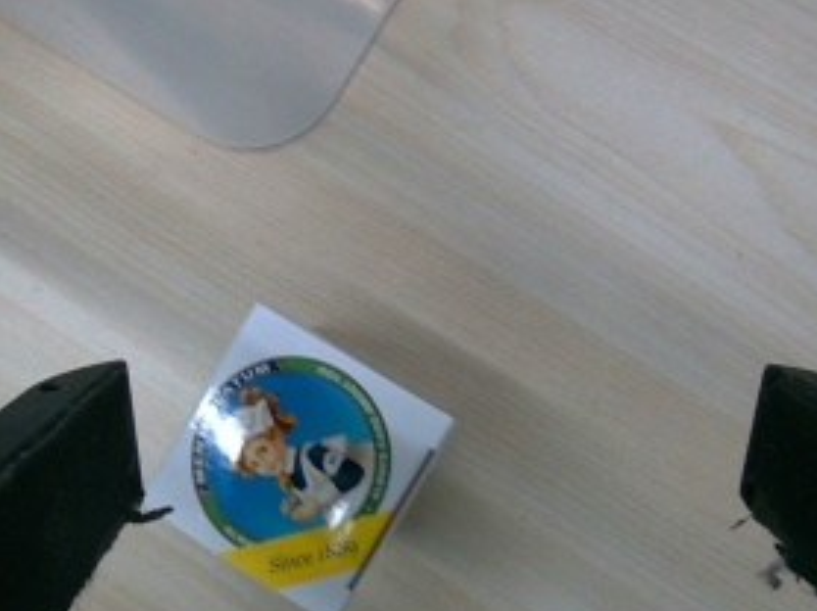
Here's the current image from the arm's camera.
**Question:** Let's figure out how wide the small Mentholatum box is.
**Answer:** About 4.3 centimetres across.

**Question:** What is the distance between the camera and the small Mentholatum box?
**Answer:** The camera is 11.9 centimetres from the small Mentholatum box.

